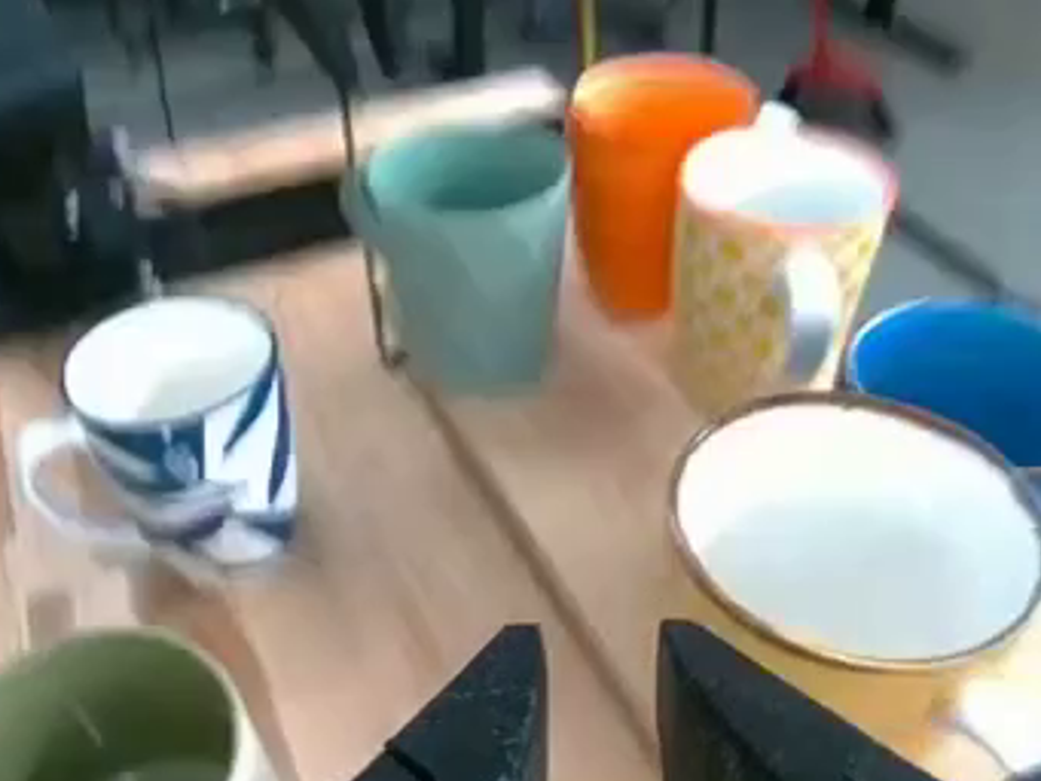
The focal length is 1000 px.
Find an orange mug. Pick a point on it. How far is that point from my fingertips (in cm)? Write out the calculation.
Where the fingertips would meet: at (605, 661), depth: about 10.9 cm
Orange mug: at (660, 132), depth: about 45.6 cm
Ahead = object depth - fingertip depth = 45.6 - 10.9 = 34.7 cm
Right of the fingertips: about 5.9 cm
Down from the fingertips: about -18.4 cm
Distance = sqrt(ahead^2 + right^2 + down^2) = sqrt(34.7^2 + 5.9^2 + (-18.4)^2) = 39.7 cm
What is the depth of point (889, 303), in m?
2.018
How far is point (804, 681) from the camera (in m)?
0.226
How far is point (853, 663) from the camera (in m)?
0.217
